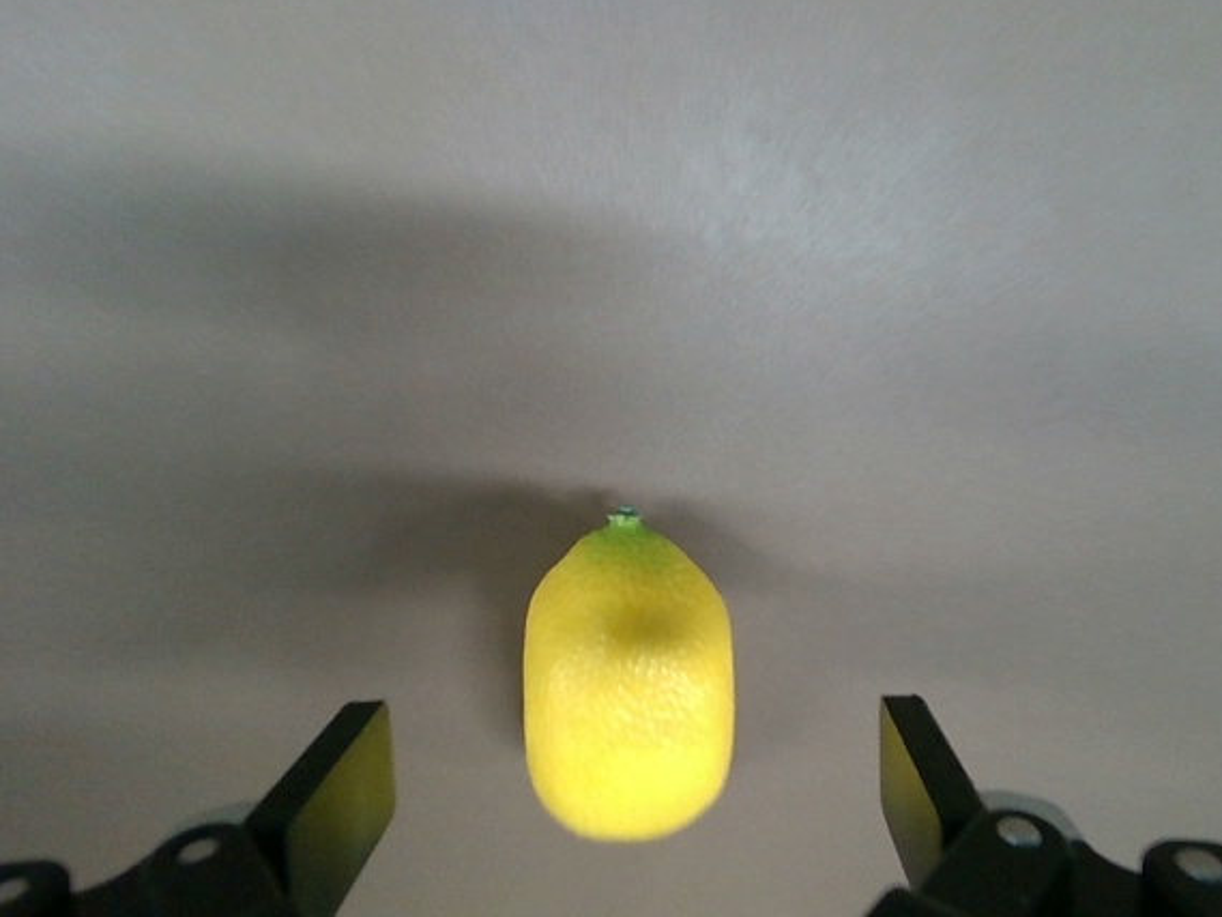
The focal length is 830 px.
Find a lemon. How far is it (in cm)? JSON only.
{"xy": [628, 626], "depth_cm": 19.9}
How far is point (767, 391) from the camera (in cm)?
24.4
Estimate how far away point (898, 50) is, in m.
0.227
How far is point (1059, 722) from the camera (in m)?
0.280
